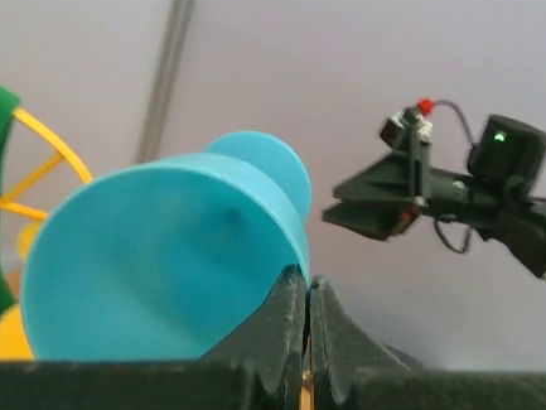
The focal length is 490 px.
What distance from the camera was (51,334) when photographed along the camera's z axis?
5.42 inches

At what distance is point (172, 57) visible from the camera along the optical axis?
92.3 cm

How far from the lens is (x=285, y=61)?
33.16 inches

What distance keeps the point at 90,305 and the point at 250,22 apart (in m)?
0.775

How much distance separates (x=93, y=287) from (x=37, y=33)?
0.632m

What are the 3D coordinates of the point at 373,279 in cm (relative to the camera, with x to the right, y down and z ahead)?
(19.2, 14.1, 92.0)

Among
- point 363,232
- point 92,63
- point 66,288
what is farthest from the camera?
point 92,63

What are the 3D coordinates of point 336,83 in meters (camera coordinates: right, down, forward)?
(0.106, -0.201, 0.817)

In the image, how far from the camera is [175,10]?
0.884 m

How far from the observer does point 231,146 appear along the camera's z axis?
16.7cm

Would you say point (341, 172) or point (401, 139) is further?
point (341, 172)

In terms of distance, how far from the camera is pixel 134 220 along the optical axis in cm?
15.6

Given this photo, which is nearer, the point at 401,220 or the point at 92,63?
the point at 401,220

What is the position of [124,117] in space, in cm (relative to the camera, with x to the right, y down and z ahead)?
(-27.1, -15.9, 92.8)

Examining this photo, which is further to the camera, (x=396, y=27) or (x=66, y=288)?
(x=396, y=27)

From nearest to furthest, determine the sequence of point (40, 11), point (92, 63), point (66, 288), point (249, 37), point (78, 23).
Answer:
point (66, 288) → point (40, 11) → point (78, 23) → point (92, 63) → point (249, 37)

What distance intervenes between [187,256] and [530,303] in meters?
0.808

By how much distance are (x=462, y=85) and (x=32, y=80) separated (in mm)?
618

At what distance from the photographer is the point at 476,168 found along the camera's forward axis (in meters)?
0.521

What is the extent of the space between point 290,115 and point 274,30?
0.143 metres

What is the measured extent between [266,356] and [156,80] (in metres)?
0.930

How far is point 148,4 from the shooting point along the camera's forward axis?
0.832 m

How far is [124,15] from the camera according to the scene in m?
0.798
